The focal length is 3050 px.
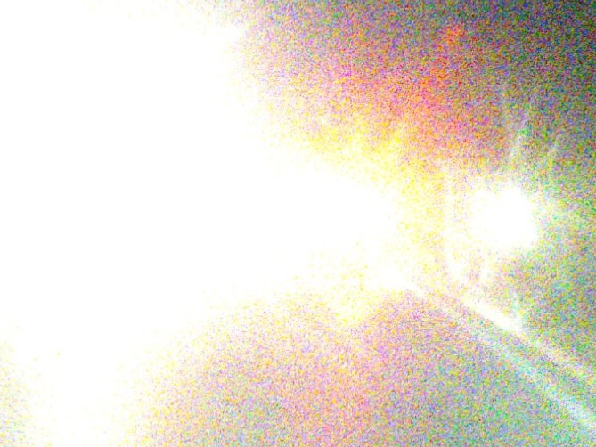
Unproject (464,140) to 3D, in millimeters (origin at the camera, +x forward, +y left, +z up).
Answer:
(25159, -1377, 686)

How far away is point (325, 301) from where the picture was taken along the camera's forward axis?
25173 mm

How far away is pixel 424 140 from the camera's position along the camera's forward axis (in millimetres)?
25183

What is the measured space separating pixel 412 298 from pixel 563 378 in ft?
16.9

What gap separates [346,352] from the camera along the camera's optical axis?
25.3 metres

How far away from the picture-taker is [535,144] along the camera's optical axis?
3221 cm

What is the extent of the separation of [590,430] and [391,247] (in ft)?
28.3

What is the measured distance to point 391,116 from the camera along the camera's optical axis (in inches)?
993

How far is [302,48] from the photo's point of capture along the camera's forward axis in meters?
25.3

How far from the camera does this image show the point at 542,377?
66.4 ft

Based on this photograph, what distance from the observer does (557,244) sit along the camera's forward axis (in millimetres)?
32279

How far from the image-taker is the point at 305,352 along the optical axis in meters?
25.3

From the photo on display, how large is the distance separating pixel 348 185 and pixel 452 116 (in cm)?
103

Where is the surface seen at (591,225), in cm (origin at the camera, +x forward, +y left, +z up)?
(3788, -363, -2)

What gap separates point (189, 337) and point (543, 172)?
8001 mm

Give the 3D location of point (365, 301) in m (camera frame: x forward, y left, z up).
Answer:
(25.25, -0.56, -0.64)
